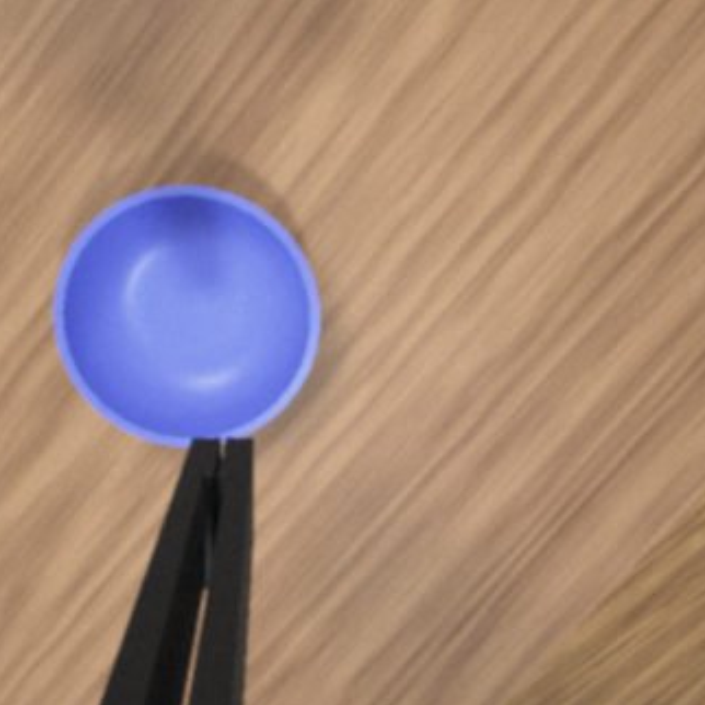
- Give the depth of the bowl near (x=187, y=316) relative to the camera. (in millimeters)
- around 226 mm
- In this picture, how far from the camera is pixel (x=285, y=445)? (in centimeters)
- around 24.7 cm
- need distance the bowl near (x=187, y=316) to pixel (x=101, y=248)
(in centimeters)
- around 3.8 cm
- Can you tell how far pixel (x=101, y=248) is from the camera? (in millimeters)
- around 206 mm
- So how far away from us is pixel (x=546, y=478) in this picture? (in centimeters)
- around 25.9 cm
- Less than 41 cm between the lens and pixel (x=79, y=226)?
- yes
